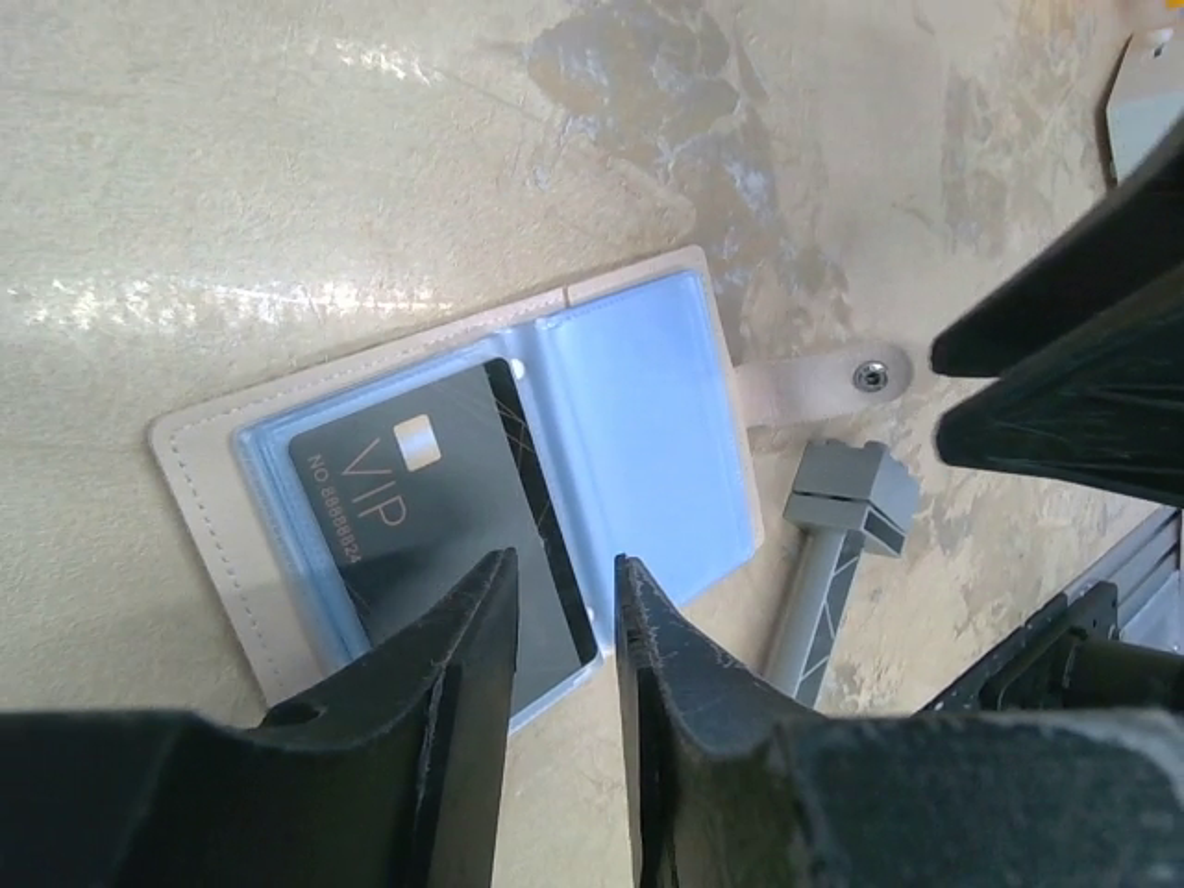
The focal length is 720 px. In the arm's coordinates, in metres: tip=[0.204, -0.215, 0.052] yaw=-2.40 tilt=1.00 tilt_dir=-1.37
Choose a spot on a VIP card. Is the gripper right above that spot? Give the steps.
VIP card: at (435, 509)
Where the gripper would land: (489, 548)
Error right in the image ≈ -0.013 m
Error up in the image ≈ 0.011 m
Image right, in the arm's axes = (cos(yaw), sin(yaw)) = (cos(-2.40), sin(-2.40)) = (-0.737, -0.675)
Image up, in the arm's axes = (-sin(yaw), cos(yaw)) = (0.675, -0.737)
Move = error right × image right + error up × image up = -0.013 × (-0.737, -0.675) + 0.011 × (0.675, -0.737) = (0.017, 0.001) m
New position = tip + move = (0.204, -0.215) + (0.017, 0.001) = (0.221, -0.214) m
Length of the move = √(0.017² + 0.001²) = 0.017 m
Lined up (within 0.02 m)? 0.017 < 0.02, so yes
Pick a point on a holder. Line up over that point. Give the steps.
Holder: at (639, 398)
Where the gripper would land: (489, 548)
Error right in the image ≈ 0.050 m
Error up in the image ≈ 0.037 m
Image right, in the arm's axes = (cos(yaw), sin(yaw)) = (cos(-2.40), sin(-2.40)) = (-0.737, -0.675)
Image up, in the arm's axes = (-sin(yaw), cos(yaw)) = (0.675, -0.737)
Move = error right × image right + error up × image up = 0.050 × (-0.737, -0.675) + 0.037 × (0.675, -0.737) = (-0.012, -0.061) m
New position = tip + move = (0.204, -0.215) + (-0.012, -0.061) = (0.192, -0.276) m
Length of the move = √((-0.012)² + (-0.061)²) = 0.062 m
Already lined up (within 0.02 m)? 0.062 ≥ 0.02, so no
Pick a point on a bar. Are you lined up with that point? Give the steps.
Bar: at (837, 541)
Where the gripper would land: (489, 548)
Error right in the image ≈ 0.135 m
Error up in the image ≈ -0.011 m
Image right, in the arm's axes = (cos(yaw), sin(yaw)) = (cos(-2.40), sin(-2.40)) = (-0.737, -0.675)
Image up, in the arm's axes = (-sin(yaw), cos(yaw)) = (0.675, -0.737)
Move = error right × image right + error up × image up = 0.135 × (-0.737, -0.675) + (-0.011) × (0.675, -0.737) = (-0.107, -0.083) m
New position = tip + move = (0.204, -0.215) + (-0.107, -0.083) = (0.097, -0.298) m
Length of the move = √((-0.107)² + (-0.083)²) = 0.135 m
Lined up (within 0.02 m)? 0.135 ≥ 0.02, so no
